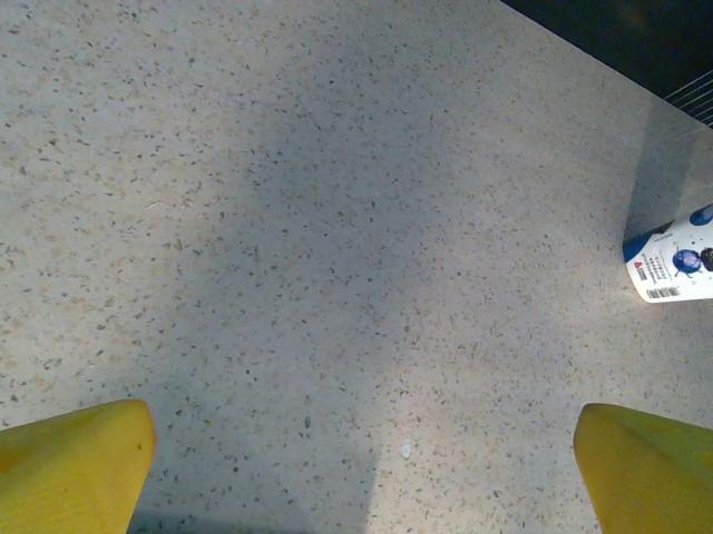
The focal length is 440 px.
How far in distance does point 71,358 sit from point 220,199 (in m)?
0.104

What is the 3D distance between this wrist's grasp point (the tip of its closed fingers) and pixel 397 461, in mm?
172

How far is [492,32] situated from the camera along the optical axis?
41.4 centimetres

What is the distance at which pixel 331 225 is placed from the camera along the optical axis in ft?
0.875

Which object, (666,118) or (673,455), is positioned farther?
(666,118)

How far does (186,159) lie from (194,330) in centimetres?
9.3

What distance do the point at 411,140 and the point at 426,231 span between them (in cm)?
7.1

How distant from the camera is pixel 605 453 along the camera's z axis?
0.082 metres

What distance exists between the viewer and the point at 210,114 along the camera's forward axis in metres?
0.248

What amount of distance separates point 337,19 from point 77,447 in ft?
1.073

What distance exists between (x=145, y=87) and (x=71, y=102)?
0.037 m

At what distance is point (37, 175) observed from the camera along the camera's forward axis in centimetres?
19.8

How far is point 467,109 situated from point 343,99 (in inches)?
4.73

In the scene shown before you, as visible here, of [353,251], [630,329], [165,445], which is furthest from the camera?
[630,329]

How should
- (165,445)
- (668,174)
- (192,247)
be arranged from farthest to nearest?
(668,174) → (192,247) → (165,445)

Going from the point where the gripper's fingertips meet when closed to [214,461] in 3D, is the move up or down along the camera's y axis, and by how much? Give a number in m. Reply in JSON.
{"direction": "down", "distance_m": 0.057}

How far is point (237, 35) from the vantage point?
0.892 feet

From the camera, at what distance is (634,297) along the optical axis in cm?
40.6

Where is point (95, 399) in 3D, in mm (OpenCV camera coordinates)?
(-113, 58, 186)

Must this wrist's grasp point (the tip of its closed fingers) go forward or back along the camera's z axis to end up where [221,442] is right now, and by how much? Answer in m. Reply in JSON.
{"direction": "forward", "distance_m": 0.112}

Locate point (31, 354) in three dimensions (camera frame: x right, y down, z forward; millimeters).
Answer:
(-136, 37, 179)

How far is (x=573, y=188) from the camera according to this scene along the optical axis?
40.5 centimetres

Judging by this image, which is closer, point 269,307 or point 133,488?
point 133,488

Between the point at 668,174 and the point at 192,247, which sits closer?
the point at 192,247

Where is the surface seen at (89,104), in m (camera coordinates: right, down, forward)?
(-0.135, -0.082, 0.217)

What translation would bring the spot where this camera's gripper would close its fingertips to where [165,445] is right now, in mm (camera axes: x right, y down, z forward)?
(-87, 46, 101)

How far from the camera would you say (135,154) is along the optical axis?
22.2 cm
